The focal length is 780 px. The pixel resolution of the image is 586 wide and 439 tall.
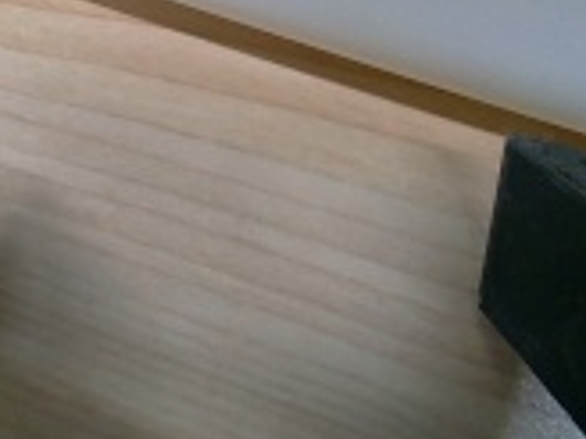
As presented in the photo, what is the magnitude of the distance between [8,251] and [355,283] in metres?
0.048

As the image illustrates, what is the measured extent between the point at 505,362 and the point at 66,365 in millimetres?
57

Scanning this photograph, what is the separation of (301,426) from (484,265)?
0.106ft

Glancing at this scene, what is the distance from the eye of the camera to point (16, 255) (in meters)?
0.103

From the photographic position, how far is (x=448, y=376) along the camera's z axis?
0.106m

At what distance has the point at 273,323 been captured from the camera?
105mm

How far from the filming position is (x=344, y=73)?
0.405ft

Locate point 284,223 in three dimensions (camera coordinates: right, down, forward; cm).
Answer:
(-0.2, 0.0, 11.1)

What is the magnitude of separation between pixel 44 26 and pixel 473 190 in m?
0.070

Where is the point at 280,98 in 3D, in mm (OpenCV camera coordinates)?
(-2, -19, 120)

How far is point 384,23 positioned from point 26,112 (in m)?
0.053

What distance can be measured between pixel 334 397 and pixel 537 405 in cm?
2.6

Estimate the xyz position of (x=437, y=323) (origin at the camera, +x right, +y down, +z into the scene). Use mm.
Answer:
(19, 14, 109)

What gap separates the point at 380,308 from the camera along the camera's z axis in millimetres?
109

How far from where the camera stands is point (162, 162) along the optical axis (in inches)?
4.42

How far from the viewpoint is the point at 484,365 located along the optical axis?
10.8 centimetres

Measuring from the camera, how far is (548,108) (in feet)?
0.369

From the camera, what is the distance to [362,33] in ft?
0.354
